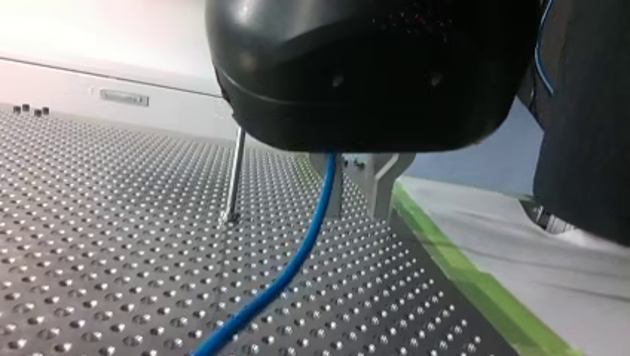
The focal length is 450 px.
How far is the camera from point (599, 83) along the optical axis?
2.409 ft

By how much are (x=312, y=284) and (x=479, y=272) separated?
17.8 cm

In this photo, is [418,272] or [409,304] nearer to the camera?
[409,304]

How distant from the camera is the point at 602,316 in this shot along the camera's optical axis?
0.380 meters

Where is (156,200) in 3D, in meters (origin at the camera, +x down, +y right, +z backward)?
(0.009, -0.157, -0.434)

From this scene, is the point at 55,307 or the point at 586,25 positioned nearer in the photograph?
the point at 55,307

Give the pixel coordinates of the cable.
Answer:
[297, 260]

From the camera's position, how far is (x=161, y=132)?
2.452 ft

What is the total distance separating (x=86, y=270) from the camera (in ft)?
0.944

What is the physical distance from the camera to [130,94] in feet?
3.863

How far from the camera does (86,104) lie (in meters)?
1.171

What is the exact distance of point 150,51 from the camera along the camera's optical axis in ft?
4.578

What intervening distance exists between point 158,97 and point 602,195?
40.21 inches

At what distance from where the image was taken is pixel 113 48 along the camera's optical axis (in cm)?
138.0

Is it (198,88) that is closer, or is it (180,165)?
(180,165)

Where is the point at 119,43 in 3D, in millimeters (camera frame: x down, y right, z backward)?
(-452, -610, -1379)

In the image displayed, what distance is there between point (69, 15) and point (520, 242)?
1387mm

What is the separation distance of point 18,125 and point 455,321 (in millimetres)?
603
